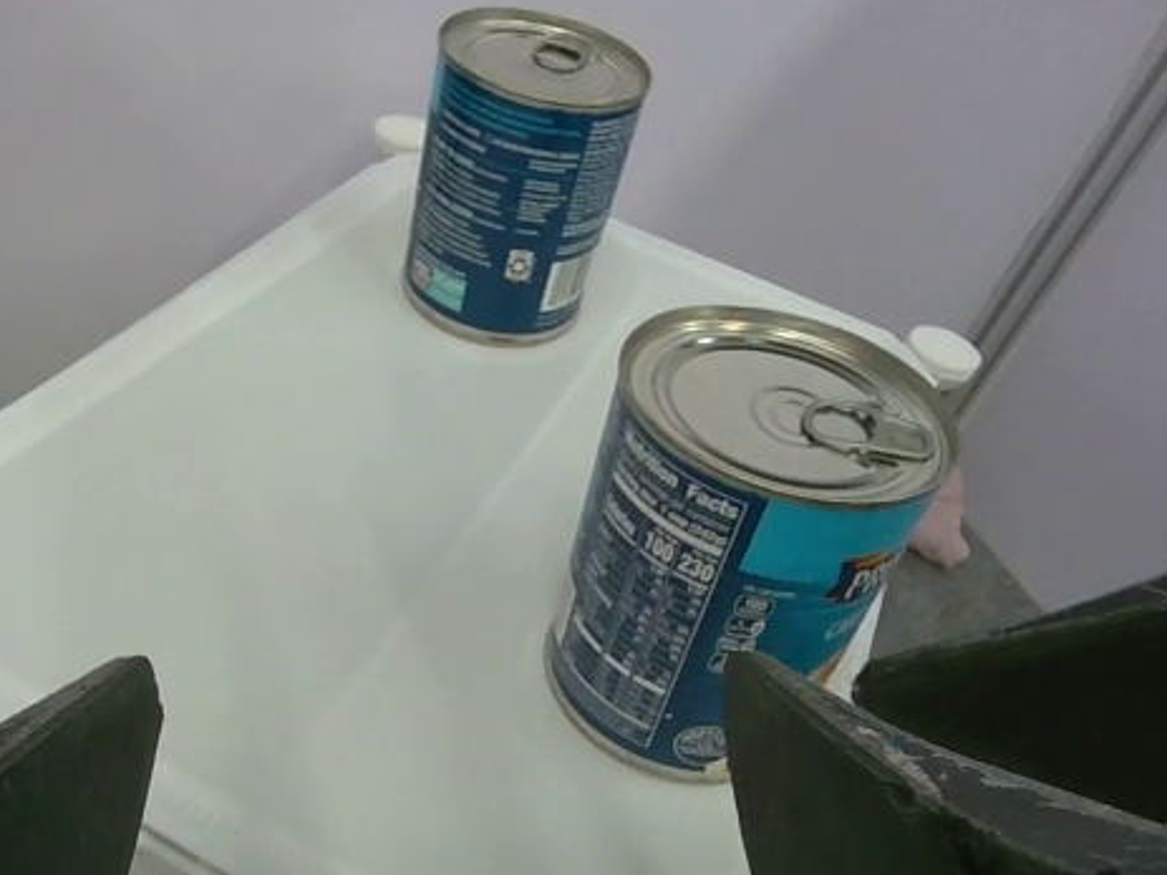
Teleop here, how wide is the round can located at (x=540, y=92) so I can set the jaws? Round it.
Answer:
8 centimetres
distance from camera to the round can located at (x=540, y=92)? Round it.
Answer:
36 centimetres
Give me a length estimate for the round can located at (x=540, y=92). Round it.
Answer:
14 centimetres
